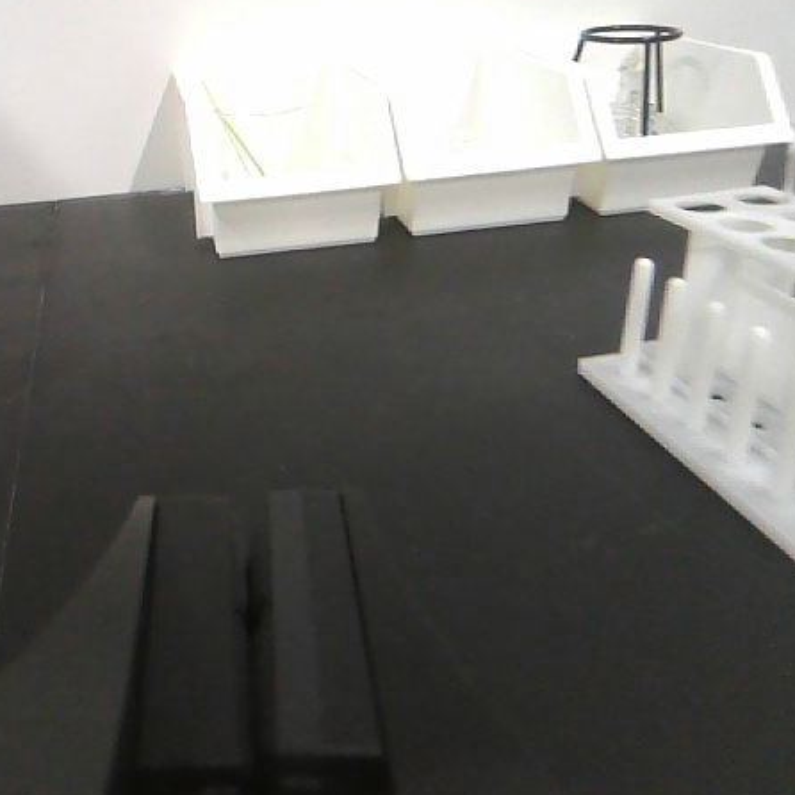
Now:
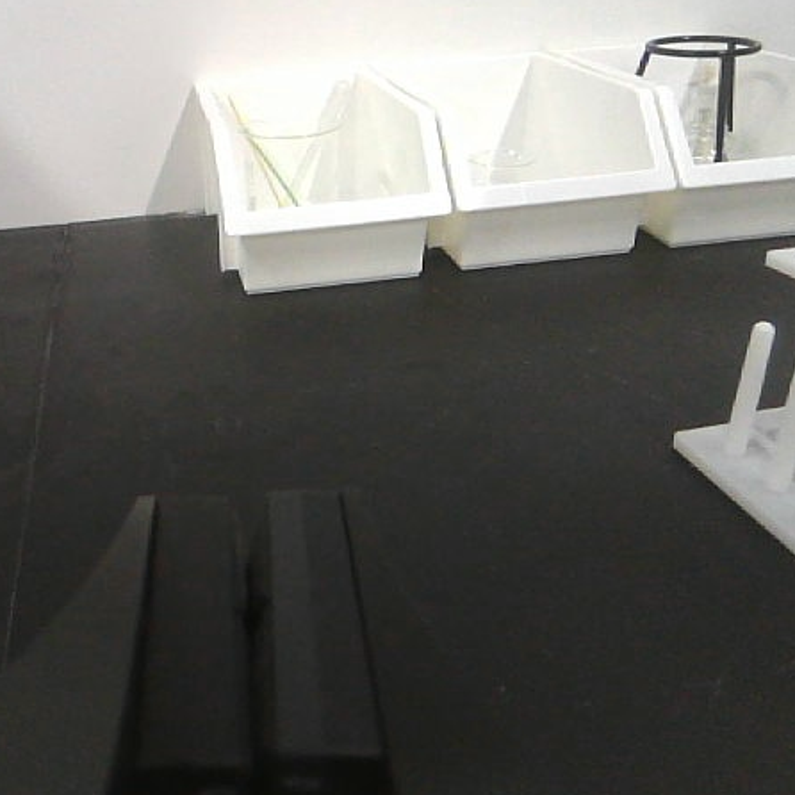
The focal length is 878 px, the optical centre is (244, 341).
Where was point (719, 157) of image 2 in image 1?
[644, 133]
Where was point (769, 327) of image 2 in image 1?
[648, 262]
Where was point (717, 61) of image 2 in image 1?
[642, 47]
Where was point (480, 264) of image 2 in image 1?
[430, 230]
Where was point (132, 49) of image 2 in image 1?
[115, 36]
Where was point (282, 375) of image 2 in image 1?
[248, 322]
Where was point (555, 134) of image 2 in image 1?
[501, 115]
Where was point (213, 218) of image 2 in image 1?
[189, 194]
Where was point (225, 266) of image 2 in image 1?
[200, 234]
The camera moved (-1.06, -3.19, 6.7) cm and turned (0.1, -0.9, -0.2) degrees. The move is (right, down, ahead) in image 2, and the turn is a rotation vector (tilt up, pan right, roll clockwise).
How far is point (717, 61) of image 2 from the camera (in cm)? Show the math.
Same point in image 1: (642, 47)
Lens distortion: small
Without the rotation = (642, 47) rotated by (-0.1, 0.9, 0.2) degrees = (660, 48)
Disparity in x = 660 - 717 = -57 px
Pixels from centre = 660 - 244 = 416 px
Depth = (focal length × move right - pixels from centre × move ahead) / disparity = (878 × (-1.06) - 416 × 6.7) / (-57) = (-930.68 - 2787.2) / (-57) = -3717.88 / (-57) = 65.2 cm
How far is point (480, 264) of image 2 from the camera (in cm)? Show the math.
Same point in image 1: (430, 230)
Lens distortion: small
Without the rotation = (430, 230) rotated by (-0.1, 0.9, 0.2) degrees = (445, 232)
Disparity in x = 445 - 480 = -35 px
Pixels from centre = 445 - 244 = 201 px
Depth = (focal length × move right - pixels from centre × move ahead) / disparity = (878 × (-1.06) - 201 × 6.7) / (-35) = (-930.68 - 1346.7) / (-35) = -2277.38 / (-35) = 65.1 cm
